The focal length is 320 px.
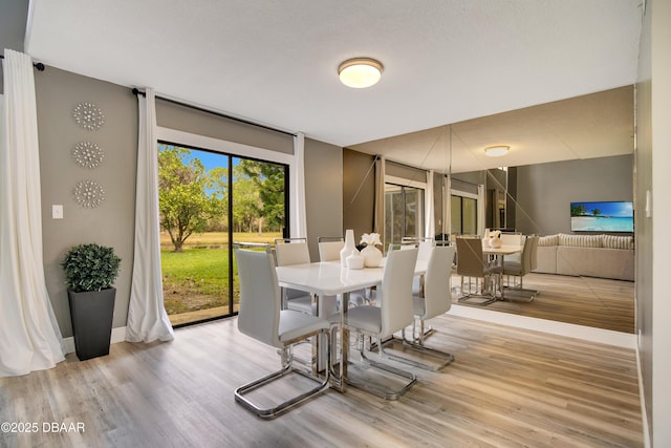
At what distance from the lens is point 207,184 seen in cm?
439

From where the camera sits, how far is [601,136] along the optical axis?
3.06m

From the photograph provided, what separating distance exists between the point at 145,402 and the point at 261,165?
3177 millimetres

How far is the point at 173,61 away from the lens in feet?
8.63

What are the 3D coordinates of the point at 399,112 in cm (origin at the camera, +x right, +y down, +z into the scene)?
(76, -132, 381)

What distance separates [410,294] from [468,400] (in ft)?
2.46

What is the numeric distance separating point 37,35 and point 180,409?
2.76m

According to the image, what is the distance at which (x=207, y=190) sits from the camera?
173 inches

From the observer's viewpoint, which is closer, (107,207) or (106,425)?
(106,425)

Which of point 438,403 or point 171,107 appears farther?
point 171,107

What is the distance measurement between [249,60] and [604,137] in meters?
3.30

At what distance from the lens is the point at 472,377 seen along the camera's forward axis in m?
2.41

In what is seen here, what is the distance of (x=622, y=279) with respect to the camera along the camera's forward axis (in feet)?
9.87

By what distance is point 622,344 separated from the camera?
301 cm

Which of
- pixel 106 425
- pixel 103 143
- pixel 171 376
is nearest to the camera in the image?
pixel 106 425

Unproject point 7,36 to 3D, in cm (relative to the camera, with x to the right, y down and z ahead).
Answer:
(-266, -153, 261)

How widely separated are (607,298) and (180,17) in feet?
14.1

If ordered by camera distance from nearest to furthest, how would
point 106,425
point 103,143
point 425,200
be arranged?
1. point 106,425
2. point 103,143
3. point 425,200

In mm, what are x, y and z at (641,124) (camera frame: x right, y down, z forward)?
(1856, -605, 1953)

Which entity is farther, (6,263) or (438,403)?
(6,263)

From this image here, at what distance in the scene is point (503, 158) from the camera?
12.2 feet

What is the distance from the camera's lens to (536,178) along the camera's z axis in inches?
132

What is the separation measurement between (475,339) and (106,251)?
358cm
